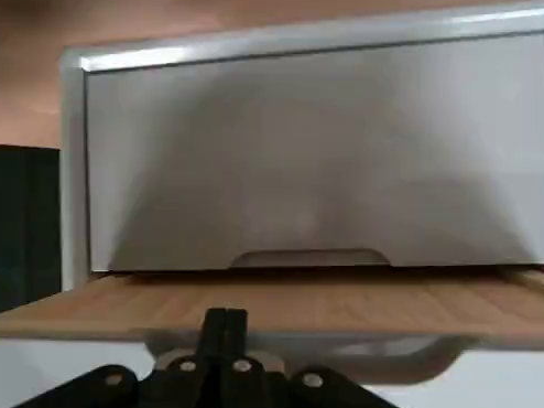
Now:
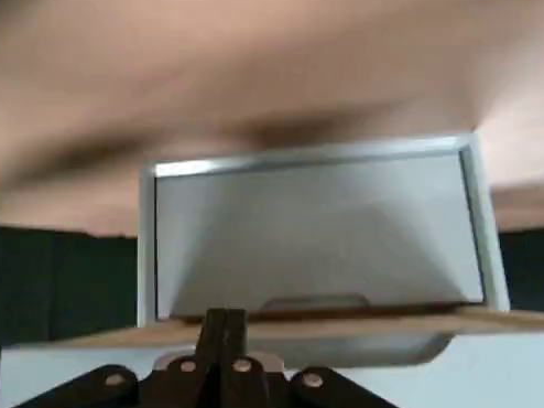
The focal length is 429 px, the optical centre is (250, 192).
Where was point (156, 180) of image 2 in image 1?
[87, 75]
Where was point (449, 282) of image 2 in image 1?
[512, 238]
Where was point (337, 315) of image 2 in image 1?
[341, 277]
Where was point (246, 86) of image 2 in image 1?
out of view
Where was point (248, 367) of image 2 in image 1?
on the gripper
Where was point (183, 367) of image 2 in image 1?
on the gripper
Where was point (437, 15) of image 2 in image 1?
out of view
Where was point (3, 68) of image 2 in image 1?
out of view
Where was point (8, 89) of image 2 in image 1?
out of view
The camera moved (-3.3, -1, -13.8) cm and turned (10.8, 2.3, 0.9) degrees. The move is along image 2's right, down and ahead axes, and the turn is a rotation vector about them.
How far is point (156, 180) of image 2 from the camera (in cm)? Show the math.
Same point in image 1: (87, 75)
Lens distortion: small
Corrected for the turn = (87, 75) rotated by (-10.8, -2.3, -0.9) degrees = (71, 160)
Parallax in x = 71 - 156 = -85 px
Pixels from centre = 71 - 250 = -179 px
Depth = (focal length * move right - pixels from centre * move ahead) / parallax = (429 * (-3.3) - (-179) * (-13.8)) / (-85) = (-1415.7 - 2470.2) / (-85) = -3885.9 / (-85) = 45.7 cm
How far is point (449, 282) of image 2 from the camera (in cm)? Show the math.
Same point in image 1: (512, 238)
Lens distortion: small
Corrected for the turn = (512, 238) rotated by (-10.8, -2.3, -0.9) degrees = (499, 316)
Parallax in x = 499 - 449 = 50 px
Pixels from centre = 499 - 250 = 249 px
Depth = (focal length * move right - pixels from centre * move ahead) / parallax = (429 * (-3.3) - 249 * (-13.8)) / 50 = (-1415.7 - (-3436.2)) / 50 = 2020.5 / 50 = 40.4 cm
